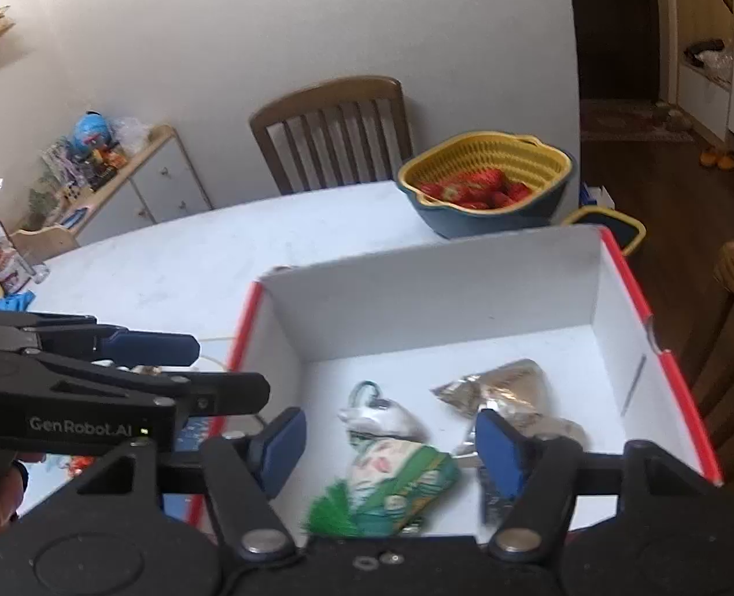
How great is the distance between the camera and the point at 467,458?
273 millimetres

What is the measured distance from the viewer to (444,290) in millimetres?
346

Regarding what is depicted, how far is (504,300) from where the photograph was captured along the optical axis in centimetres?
34.7

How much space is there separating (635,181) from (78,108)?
2.445m

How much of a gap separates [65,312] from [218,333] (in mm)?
428

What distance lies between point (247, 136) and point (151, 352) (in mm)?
1280

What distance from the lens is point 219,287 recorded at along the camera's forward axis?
560mm

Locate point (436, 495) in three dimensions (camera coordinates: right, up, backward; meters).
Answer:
(0.046, -0.133, -0.266)

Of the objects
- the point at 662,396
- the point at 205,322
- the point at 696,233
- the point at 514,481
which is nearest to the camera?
the point at 514,481

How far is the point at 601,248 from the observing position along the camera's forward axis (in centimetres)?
29.6

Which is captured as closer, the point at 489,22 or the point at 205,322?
the point at 205,322

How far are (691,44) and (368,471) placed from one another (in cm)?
316.1

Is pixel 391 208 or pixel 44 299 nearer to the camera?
pixel 391 208

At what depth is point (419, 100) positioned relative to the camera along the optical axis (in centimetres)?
119.3

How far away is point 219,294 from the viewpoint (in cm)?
54.5

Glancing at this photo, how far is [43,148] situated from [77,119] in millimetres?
213

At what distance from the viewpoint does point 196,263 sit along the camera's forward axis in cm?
62.3

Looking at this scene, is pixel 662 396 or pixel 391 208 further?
pixel 391 208

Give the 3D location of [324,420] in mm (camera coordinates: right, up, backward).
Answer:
(-37, -105, -361)

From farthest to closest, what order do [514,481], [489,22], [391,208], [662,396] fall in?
[489,22]
[391,208]
[662,396]
[514,481]

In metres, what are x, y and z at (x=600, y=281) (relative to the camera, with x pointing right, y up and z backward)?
(0.190, 0.015, -0.315)

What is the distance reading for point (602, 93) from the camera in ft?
7.784

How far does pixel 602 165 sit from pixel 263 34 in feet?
5.710
